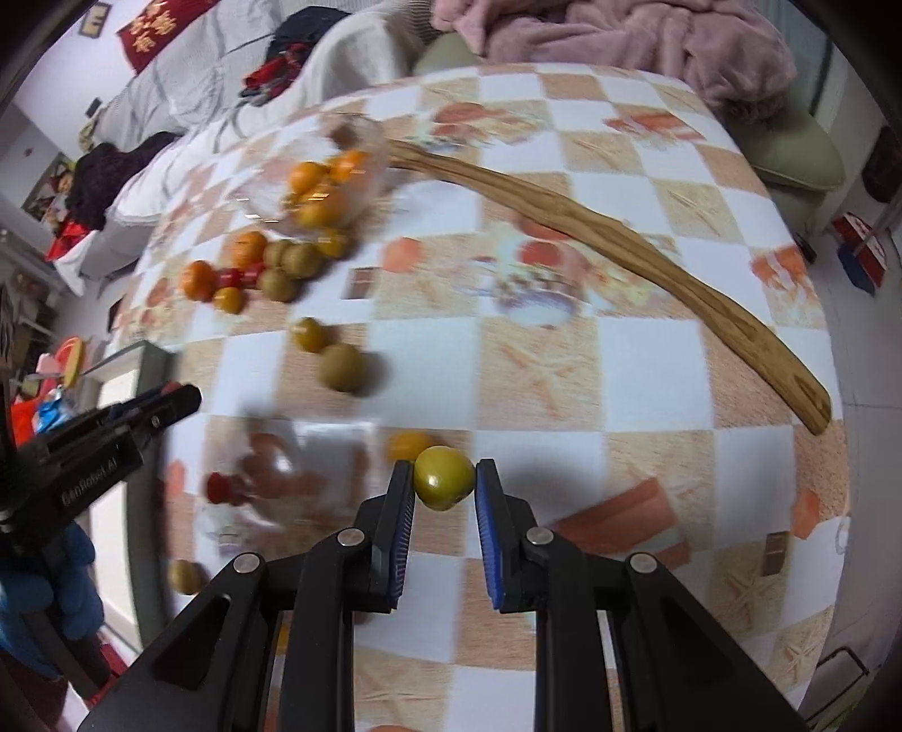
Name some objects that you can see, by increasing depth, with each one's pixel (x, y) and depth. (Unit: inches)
1. yellow cherry tomato: [443, 476], 4.3 in
2. orange fruit: [405, 445], 6.7 in
3. brown kiwi fruit: [342, 367], 7.0 in
4. red cherry tomato: [219, 487], 7.2 in
5. orange fruit: [327, 205], 7.9 in
6. brown kiwi fruit: [274, 284], 8.5 in
7. orange fruit: [350, 163], 8.6 in
8. brown kiwi fruit: [274, 252], 8.8 in
9. red cherry tomato: [250, 275], 9.0 in
10. orange fruit: [247, 249], 9.0 in
11. orange fruit: [229, 300], 9.2 in
12. clear plastic bowl: [261, 197], 9.2 in
13. orange fruit: [304, 176], 9.3 in
14. red cherry tomato: [228, 277], 9.5 in
15. orange fruit: [199, 279], 9.5 in

